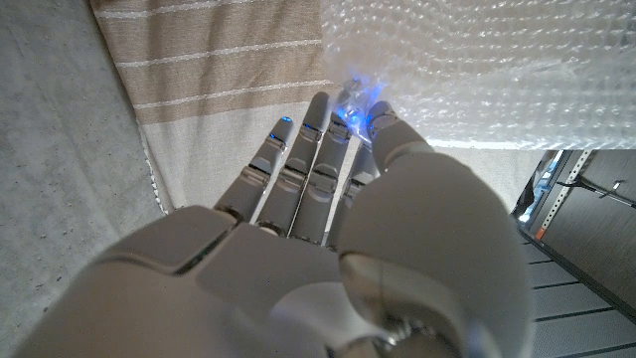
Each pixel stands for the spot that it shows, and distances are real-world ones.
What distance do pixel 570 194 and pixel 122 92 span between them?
2.738 meters

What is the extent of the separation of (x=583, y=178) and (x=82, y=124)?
8.972ft

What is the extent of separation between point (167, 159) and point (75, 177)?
27.2 centimetres

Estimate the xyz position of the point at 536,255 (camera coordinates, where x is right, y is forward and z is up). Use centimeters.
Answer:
(180.5, 185.8, -53.1)

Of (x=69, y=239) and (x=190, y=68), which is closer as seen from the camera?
(x=69, y=239)

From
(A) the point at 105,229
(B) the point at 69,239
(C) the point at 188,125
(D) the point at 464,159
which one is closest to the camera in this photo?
(B) the point at 69,239

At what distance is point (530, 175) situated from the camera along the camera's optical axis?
1020 mm

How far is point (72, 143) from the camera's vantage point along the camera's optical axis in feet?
1.755

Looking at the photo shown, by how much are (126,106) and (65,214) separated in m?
0.357

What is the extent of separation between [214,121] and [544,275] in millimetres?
2436

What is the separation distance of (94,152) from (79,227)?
0.185 m

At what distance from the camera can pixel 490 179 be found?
1.005 metres

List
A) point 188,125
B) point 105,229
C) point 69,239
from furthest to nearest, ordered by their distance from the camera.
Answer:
point 188,125 → point 105,229 → point 69,239

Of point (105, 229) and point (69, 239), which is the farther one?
point (105, 229)

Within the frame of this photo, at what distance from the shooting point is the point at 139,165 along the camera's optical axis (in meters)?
0.764

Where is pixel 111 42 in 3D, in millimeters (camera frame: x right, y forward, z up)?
(-589, 619, 374)

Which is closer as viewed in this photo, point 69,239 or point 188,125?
point 69,239

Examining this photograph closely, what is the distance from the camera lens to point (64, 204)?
0.511 metres

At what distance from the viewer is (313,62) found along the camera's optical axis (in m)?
0.708

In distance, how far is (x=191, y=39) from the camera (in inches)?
25.22

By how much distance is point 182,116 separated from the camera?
2.417 feet

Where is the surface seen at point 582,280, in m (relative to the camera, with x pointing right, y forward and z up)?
(1.947, 1.648, -0.648)

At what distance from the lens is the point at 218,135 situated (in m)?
0.782
